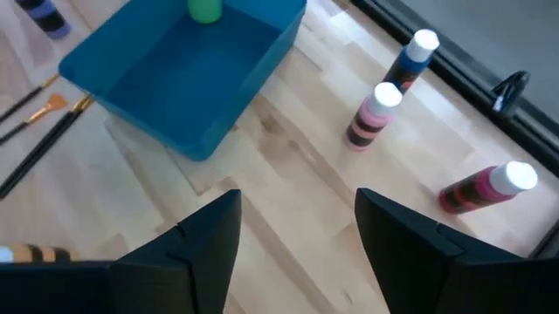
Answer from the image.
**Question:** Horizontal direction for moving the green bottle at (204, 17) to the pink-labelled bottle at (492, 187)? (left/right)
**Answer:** right

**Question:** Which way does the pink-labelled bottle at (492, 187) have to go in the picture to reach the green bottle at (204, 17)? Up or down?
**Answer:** up

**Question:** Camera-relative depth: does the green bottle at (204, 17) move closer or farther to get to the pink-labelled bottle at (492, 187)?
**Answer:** closer

